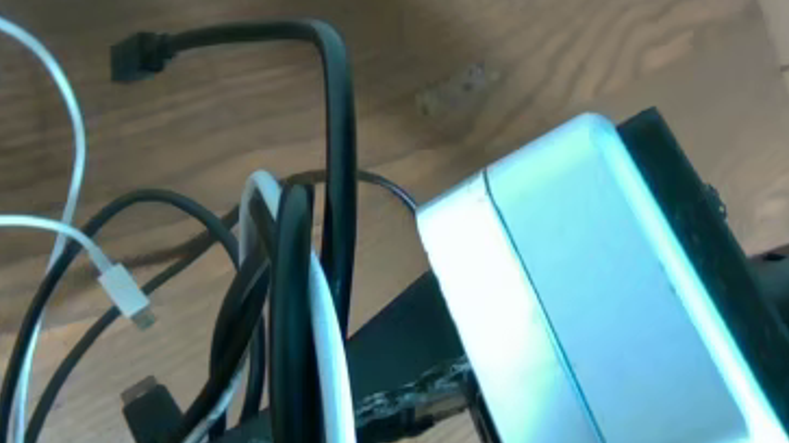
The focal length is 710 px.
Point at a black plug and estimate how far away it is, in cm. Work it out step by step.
Pixel: (140, 55)
Edges: (111, 57), (172, 57)
Size in pixels = 172 - 111 = 61 px
Real size ≈ 2.8 cm
Distance = focal length · real size / size in pixels = 710 · 2.8 / 61 = 32.6 cm
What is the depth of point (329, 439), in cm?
8.3
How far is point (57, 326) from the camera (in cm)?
29.0
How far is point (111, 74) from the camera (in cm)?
31.8
